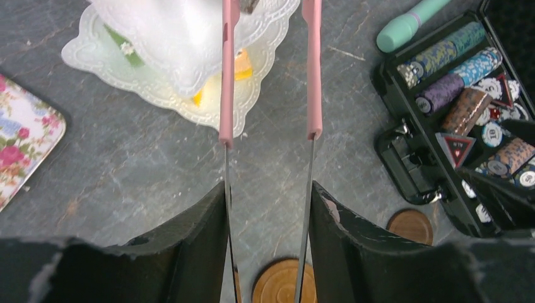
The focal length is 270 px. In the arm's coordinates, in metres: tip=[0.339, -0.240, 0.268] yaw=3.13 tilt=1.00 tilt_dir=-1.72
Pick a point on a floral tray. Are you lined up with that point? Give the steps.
Floral tray: pixel (32, 123)
Going straight down, the gripper lands at: (233, 182)
Error right in the picture ≈ -0.254 m
Error up in the picture ≈ 0.077 m
Picture right, in the arm's axes = (cos(yaw), sin(yaw)) = (cos(3.13), sin(3.13)) = (-1.000, 0.012)
Picture up, in the arm's axes = (-sin(yaw), cos(yaw)) = (-0.012, -1.000)
Move = error right × picture right + error up × picture up = -0.254 × (-1.000, 0.012) + 0.077 × (-0.012, -1.000) = (0.253, -0.080) m
Target = tip + move = (0.339, -0.240) + (0.253, -0.080) = (0.592, -0.320) m
Distance to move = √(0.253² + (-0.080)²) = 0.265 m
Lined up (within 0.02 m)? 0.265 ≥ 0.02, so no
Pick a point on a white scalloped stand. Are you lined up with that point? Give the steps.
White scalloped stand: pixel (91, 53)
Going straight down, the gripper lands at: (233, 182)
Error right in the picture ≈ -0.186 m
Error up in the picture ≈ 0.168 m
Picture right, in the arm's axes = (cos(yaw), sin(yaw)) = (cos(3.13), sin(3.13)) = (-1.000, 0.012)
Picture up, in the arm's axes = (-sin(yaw), cos(yaw)) = (-0.012, -1.000)
Move = error right × picture right + error up × picture up = -0.186 × (-1.000, 0.012) + 0.168 × (-0.012, -1.000) = (0.184, -0.170) m
Target = tip + move = (0.339, -0.240) + (0.184, -0.170) = (0.523, -0.410) m
Distance to move = √(0.184² + (-0.170)²) = 0.251 m
Lined up (within 0.02 m)? 0.251 ≥ 0.02, so no
